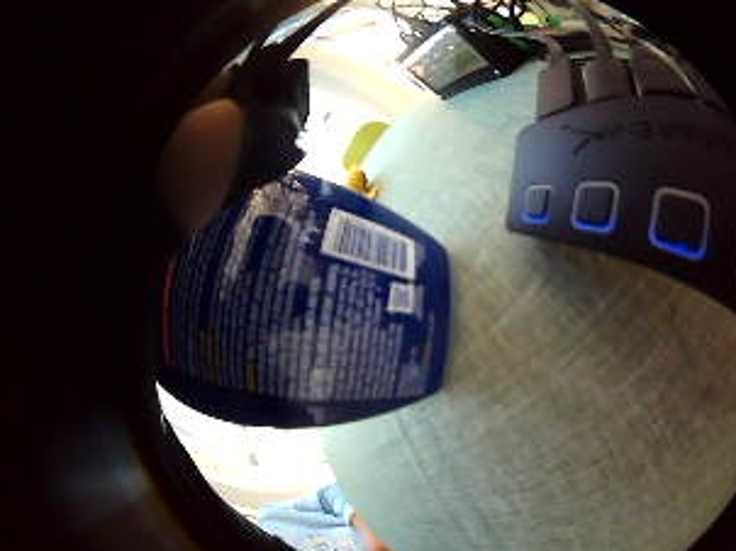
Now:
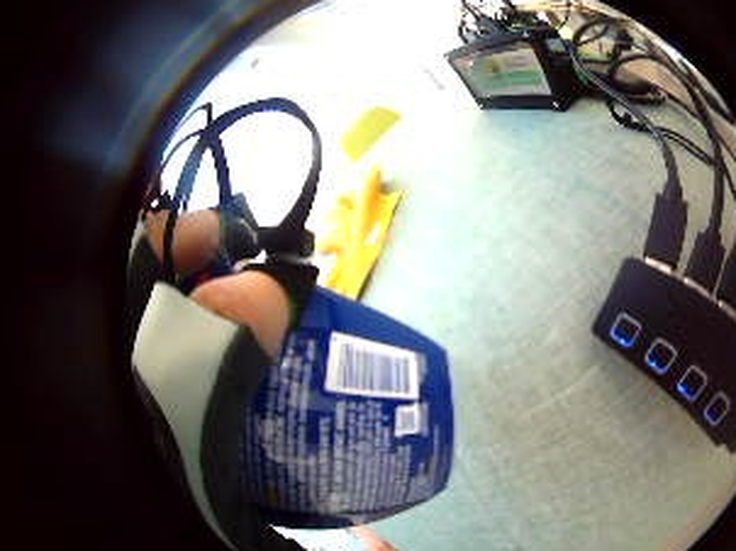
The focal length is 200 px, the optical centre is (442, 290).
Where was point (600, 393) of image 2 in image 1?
[549, 319]
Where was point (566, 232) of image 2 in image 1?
[494, 162]
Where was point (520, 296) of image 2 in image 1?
[451, 230]
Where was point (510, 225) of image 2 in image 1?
[448, 176]
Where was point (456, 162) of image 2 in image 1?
[420, 145]
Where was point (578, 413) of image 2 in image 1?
[521, 351]
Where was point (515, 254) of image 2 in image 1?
[449, 197]
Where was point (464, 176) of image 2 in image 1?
[422, 154]
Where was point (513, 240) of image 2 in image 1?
[449, 186]
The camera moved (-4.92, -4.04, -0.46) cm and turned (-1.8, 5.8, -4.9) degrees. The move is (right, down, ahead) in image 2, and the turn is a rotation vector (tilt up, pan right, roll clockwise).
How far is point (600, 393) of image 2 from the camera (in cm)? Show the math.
Match in image 1: (549, 319)
Lens distortion: too large to triangulate
Depth by eye ≈ 6.9 cm
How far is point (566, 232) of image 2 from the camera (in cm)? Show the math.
Match in image 1: (494, 162)
Lens distortion: too large to triangulate
Depth by eye ≈ 10.4 cm
